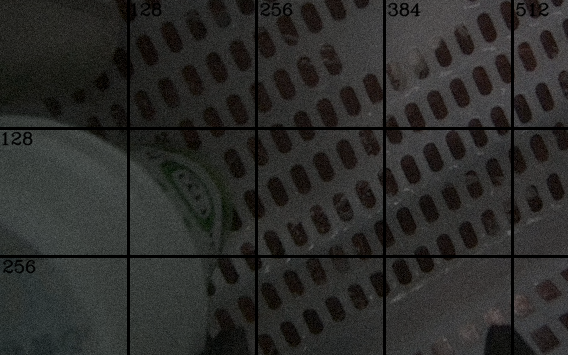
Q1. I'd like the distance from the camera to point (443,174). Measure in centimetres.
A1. 14.6cm

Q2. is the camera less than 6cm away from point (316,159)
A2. no

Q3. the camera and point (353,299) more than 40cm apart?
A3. no

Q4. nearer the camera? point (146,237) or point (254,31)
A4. point (146,237)

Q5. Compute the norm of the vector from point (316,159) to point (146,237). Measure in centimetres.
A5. 8.1cm

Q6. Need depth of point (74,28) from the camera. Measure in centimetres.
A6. 12.4cm

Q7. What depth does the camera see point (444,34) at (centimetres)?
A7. 13.6cm

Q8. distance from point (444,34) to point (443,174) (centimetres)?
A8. 4.9cm

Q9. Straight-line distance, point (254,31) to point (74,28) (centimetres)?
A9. 5.3cm

